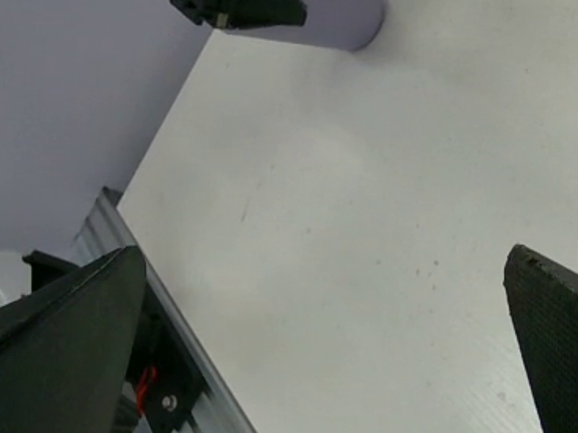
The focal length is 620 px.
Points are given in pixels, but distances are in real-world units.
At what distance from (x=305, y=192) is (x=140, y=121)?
374mm

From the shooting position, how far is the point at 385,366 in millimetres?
413

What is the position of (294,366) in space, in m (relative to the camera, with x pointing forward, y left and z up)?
(0.478, -0.005, -0.113)

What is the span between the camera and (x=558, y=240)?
1.137 ft

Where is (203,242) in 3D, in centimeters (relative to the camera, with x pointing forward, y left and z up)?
(63.1, 8.5, -2.5)

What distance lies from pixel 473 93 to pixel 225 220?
28.4cm

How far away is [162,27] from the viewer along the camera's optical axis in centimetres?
78.1

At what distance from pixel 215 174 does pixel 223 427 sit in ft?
0.843

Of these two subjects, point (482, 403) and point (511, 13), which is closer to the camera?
point (482, 403)

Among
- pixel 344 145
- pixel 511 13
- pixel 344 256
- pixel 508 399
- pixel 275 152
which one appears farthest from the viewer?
pixel 275 152

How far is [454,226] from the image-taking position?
1.327 feet

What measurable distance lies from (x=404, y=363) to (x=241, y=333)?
17.9 centimetres

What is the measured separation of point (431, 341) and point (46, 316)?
32.2cm

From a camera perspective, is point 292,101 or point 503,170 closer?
point 503,170

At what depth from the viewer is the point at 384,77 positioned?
1.648 feet

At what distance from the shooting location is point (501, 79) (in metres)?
0.410

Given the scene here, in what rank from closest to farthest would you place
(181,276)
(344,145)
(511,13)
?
(511,13)
(344,145)
(181,276)

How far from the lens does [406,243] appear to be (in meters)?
0.431

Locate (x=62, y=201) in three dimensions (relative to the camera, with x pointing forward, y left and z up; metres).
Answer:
(0.823, 0.295, 0.020)

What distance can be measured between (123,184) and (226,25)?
1.635 ft

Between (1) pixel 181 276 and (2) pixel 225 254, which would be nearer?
(2) pixel 225 254

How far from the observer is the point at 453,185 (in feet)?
1.363

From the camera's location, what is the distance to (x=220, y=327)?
563 mm
